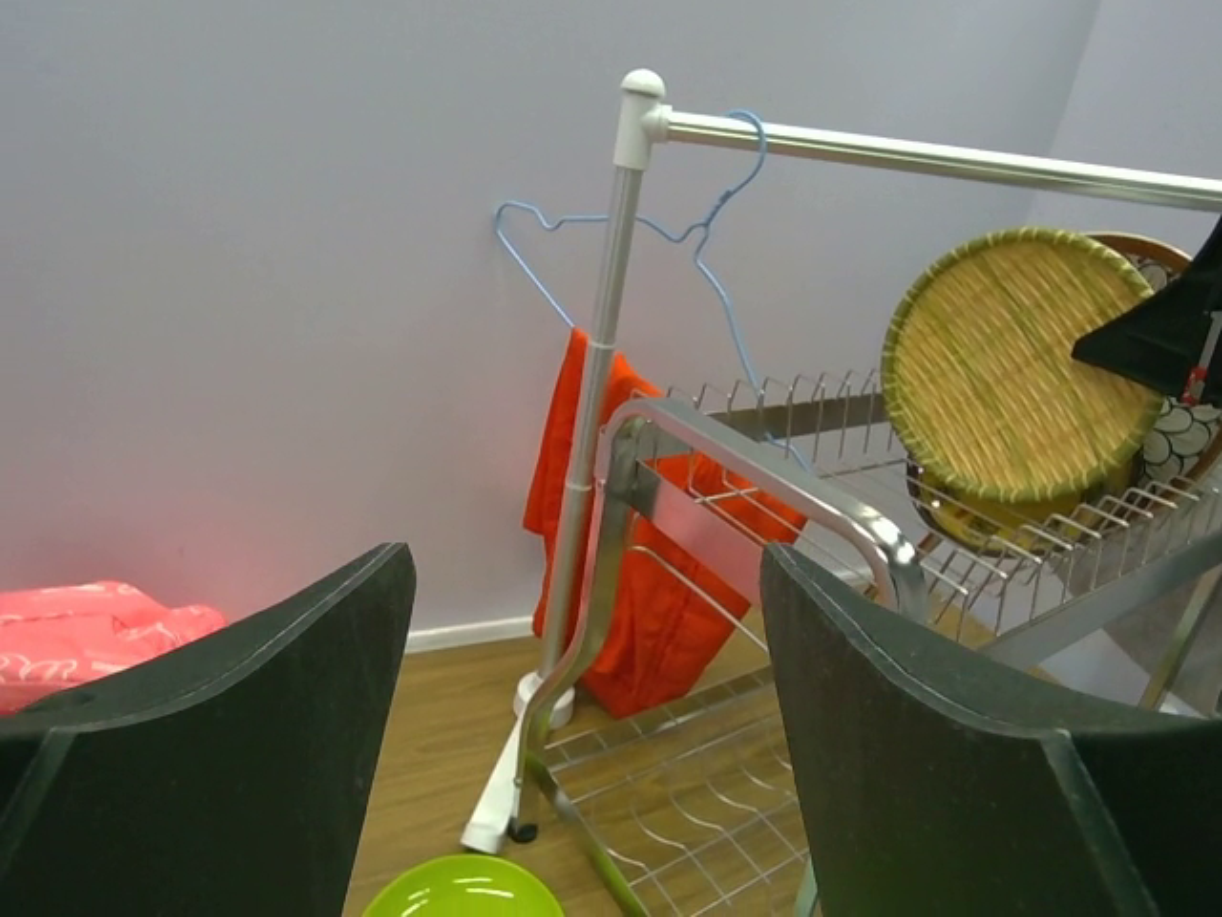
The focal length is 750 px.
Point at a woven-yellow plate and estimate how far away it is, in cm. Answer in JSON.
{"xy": [995, 409], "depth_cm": 50.5}
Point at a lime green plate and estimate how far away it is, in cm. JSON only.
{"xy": [464, 883], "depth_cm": 55.8}
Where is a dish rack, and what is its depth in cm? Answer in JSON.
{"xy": [676, 793], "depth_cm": 67.5}
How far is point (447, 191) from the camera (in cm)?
66.7
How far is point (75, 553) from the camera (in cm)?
66.7
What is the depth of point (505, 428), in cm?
78.5
